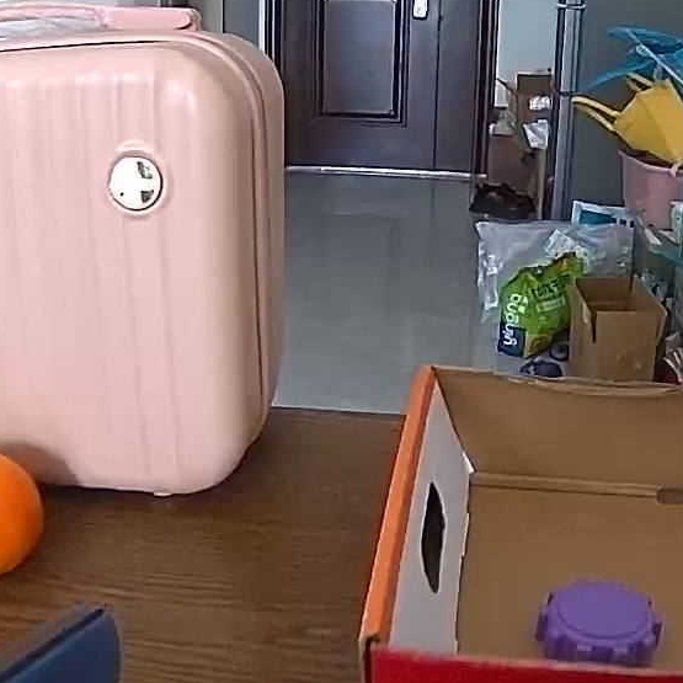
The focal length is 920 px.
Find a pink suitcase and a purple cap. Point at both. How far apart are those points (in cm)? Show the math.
Pink suitcase: pixel (74, 181), depth: about 39.5 cm
Purple cap: pixel (593, 620), depth: about 37.7 cm
Offset in the image plane: about 30.1 cm
Depth offset = 39.5 - 37.7 = 1.8 cm
Total distance = sqrt(offset in the image plane^2 + depth offset^2) = sqrt(30.1^2 + 1.8^2) = 30.2 cm
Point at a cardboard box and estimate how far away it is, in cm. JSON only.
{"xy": [526, 487], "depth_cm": 50.5}
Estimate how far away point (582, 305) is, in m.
2.277
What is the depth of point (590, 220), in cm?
284.5
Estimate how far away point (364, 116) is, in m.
4.610
